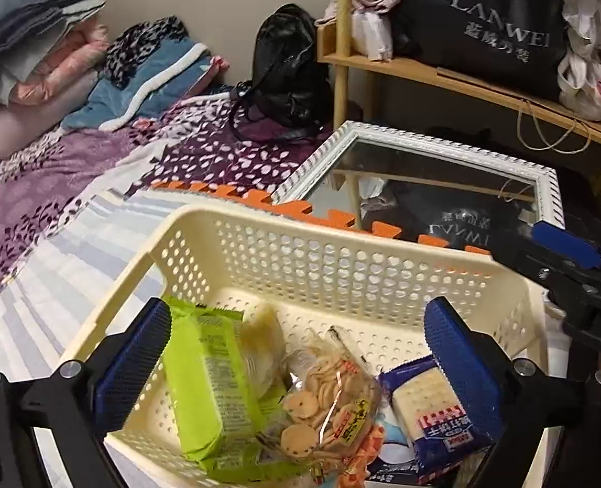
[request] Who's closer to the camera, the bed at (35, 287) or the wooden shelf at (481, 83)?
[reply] the bed
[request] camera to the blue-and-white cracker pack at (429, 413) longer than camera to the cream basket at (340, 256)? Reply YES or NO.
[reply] NO
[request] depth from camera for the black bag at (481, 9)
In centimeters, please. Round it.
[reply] about 36 cm
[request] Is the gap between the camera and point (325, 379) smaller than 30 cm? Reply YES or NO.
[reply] YES
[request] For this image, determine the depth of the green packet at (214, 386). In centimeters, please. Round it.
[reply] about 18 cm
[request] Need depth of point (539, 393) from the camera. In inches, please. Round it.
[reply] about 2 in
